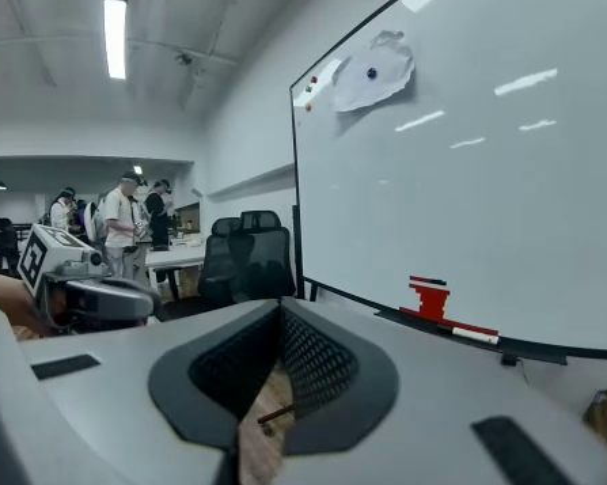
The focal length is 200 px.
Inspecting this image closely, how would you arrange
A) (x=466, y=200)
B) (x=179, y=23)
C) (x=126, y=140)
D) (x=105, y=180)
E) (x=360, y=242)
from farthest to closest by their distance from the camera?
(x=105, y=180) → (x=126, y=140) → (x=179, y=23) → (x=360, y=242) → (x=466, y=200)

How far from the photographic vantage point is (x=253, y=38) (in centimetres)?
153.6

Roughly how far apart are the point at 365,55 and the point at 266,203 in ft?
5.419

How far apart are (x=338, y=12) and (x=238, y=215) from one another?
2335 millimetres

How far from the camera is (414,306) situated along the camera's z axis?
509 millimetres

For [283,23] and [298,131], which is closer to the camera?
[298,131]

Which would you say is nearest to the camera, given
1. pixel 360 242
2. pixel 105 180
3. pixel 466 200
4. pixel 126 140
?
pixel 466 200

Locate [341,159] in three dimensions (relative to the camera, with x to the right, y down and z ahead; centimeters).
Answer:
(13.0, -27.0, 63.7)

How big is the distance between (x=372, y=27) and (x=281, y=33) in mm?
1561

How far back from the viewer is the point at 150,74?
1.792 metres

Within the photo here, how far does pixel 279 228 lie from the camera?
1.690 m

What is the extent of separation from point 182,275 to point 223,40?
3.334 metres

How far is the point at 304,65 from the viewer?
46.26 inches

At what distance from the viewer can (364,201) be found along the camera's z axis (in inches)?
23.41

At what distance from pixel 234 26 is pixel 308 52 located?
1126mm

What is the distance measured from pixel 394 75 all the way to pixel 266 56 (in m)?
1.864

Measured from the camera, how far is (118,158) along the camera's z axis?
2477mm

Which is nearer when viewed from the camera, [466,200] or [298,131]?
[466,200]

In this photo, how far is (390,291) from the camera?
0.567 metres

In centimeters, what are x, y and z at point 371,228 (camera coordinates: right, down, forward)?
(19.9, -3.6, 59.2)

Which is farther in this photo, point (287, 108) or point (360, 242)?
point (287, 108)

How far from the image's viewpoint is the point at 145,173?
3.462 meters

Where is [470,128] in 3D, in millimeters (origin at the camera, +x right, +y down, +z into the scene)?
(358, -217, 324)
